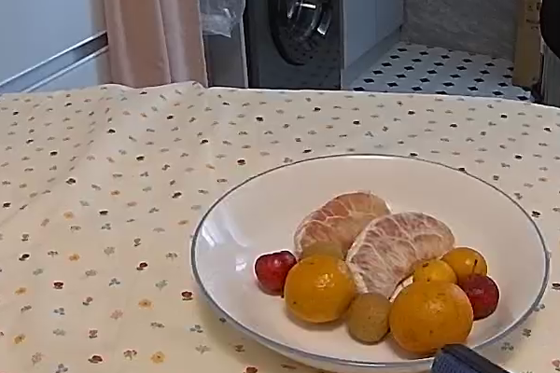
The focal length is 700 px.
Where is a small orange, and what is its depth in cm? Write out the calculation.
Position in the image: (321, 286)
Edge pixels: (284, 289), (355, 289)
Span in pixels = 355 - 284 = 71 px
Actual span ≈ 3.9 cm
Depth = focal length × actual span / span in pixels = 700 × 3.9 / 71 = 38.5 cm
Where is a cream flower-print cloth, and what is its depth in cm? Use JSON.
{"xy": [31, 227], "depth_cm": 49.9}
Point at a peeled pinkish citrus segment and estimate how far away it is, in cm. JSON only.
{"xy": [394, 243], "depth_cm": 41.0}
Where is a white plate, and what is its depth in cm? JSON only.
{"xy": [259, 214], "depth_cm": 44.7}
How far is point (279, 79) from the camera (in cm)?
202.9
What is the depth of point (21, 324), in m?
0.404
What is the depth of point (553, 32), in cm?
115.1
